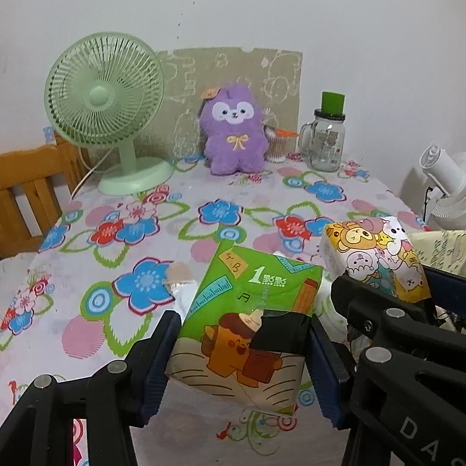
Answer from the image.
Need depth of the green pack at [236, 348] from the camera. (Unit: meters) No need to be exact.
0.09 meters
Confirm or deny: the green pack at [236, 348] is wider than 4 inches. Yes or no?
no
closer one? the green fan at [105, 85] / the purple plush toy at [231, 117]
the green fan
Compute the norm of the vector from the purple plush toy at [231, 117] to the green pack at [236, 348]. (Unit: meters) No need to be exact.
0.52 meters
